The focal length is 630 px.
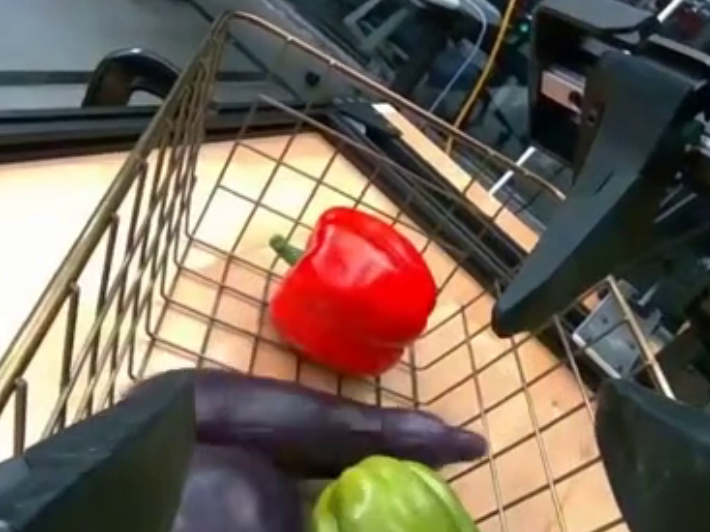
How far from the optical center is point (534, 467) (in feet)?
1.20

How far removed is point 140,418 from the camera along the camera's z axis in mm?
83

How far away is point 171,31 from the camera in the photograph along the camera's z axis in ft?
8.93

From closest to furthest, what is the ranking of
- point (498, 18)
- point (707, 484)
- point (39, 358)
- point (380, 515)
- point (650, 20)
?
point (707, 484), point (650, 20), point (380, 515), point (39, 358), point (498, 18)

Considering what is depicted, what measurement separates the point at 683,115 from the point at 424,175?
0.40 m

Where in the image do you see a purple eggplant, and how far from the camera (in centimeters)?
(295, 453), 23.3 centimeters

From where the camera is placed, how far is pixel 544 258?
16.4 cm

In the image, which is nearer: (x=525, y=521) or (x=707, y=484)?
(x=707, y=484)

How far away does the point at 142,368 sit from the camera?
0.28 meters

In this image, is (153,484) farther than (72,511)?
Yes

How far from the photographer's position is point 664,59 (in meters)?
0.18

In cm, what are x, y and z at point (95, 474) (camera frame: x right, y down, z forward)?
(-2.9, 2.3, 6.8)

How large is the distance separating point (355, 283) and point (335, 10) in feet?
10.71

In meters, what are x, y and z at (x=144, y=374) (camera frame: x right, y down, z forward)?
(-0.094, 0.049, 0.275)

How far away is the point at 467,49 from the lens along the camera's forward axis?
245.6 centimetres

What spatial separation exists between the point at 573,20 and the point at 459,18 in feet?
5.88

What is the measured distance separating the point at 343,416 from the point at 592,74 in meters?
0.15

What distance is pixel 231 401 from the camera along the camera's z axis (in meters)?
0.23

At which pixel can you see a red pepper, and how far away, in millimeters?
(355,293), 300 millimeters
